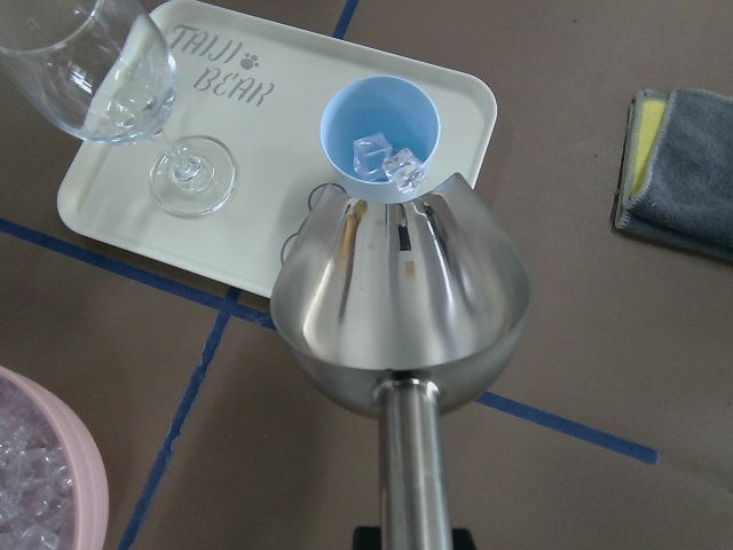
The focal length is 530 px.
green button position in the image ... no green button in this image
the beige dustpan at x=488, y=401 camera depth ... not visible
